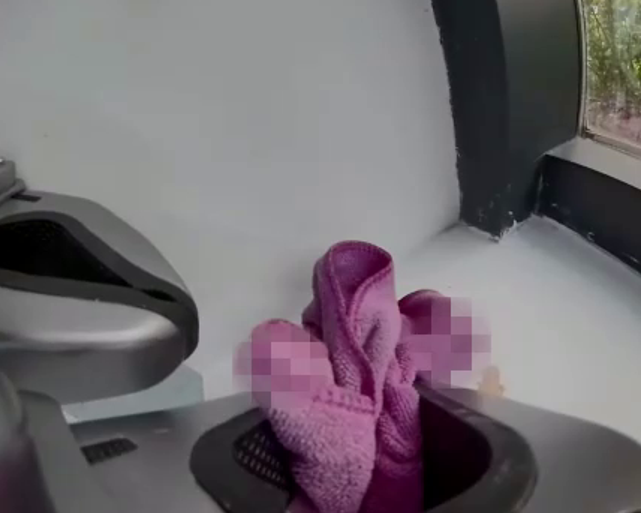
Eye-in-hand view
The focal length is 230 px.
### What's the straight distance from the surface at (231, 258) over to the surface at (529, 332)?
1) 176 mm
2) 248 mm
1

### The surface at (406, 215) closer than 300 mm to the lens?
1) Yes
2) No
1

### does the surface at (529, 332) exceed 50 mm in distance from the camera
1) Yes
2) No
1

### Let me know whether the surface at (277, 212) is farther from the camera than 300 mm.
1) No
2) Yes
1

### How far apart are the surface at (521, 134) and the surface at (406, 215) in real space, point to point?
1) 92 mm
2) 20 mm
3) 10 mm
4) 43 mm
1

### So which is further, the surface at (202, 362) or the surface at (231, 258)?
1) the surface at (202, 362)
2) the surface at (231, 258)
1

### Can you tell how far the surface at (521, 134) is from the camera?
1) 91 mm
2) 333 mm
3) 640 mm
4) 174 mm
1

